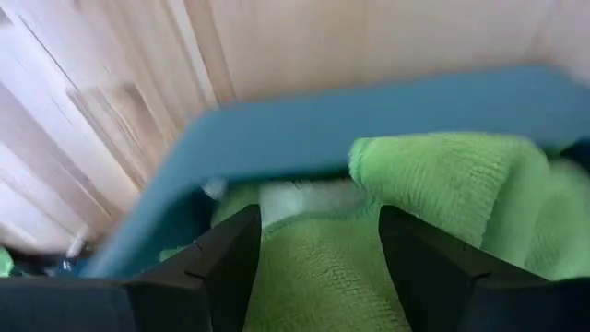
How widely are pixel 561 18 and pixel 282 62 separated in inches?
5.63

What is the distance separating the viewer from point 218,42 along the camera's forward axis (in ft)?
0.51

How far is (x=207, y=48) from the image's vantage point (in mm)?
157

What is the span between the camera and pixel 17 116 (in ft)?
0.61

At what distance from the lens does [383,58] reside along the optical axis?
0.16m

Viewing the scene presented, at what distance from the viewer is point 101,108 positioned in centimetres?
18.3

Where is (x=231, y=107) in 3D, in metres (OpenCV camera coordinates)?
(-0.038, -0.035, 0.173)

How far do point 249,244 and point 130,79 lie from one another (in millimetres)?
137

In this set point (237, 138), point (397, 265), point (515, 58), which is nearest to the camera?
point (397, 265)

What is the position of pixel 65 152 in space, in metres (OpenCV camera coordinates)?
(-0.163, -0.011, 0.209)

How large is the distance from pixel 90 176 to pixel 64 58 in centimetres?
10.0

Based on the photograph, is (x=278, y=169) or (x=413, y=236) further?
(x=278, y=169)

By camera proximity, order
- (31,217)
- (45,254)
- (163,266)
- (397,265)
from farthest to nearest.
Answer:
(45,254) → (31,217) → (397,265) → (163,266)

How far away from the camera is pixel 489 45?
0.518ft

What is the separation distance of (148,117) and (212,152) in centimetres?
8.2

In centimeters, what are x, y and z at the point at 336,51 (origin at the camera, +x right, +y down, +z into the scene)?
(2.1, -6.3, 16.0)

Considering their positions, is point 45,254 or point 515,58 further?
point 45,254

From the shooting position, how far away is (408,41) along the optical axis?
156 mm

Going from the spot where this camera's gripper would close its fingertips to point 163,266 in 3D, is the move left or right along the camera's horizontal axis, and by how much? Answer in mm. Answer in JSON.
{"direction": "left", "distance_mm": 38}

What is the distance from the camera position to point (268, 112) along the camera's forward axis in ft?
0.52

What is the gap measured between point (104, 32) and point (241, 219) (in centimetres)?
13.2

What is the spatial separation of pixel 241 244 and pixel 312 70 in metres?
0.12

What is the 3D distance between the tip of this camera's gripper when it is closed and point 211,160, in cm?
5.6

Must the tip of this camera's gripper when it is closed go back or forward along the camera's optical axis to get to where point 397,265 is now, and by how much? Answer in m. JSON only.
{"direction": "back", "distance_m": 0.019}

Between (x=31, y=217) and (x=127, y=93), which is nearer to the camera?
(x=127, y=93)

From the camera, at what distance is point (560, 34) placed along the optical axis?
15.4 centimetres

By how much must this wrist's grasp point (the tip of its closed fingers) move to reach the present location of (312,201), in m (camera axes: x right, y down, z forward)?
(-0.004, -0.006, 0.009)
